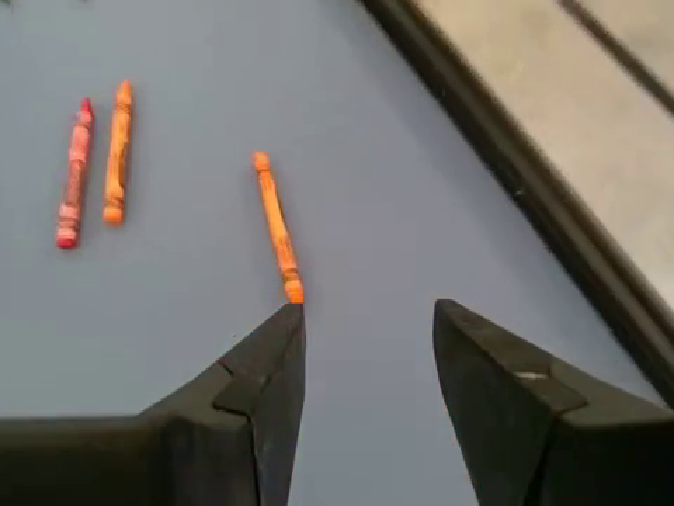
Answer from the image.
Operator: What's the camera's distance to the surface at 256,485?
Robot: 61 mm.
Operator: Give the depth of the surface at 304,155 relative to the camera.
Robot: 257 mm.
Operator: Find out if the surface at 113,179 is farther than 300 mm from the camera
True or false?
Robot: False.
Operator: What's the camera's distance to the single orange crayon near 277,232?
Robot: 230 mm.
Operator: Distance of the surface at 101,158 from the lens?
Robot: 247 mm.
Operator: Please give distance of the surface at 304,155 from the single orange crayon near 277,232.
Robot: 53 mm.
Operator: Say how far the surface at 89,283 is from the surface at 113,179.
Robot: 55 mm.
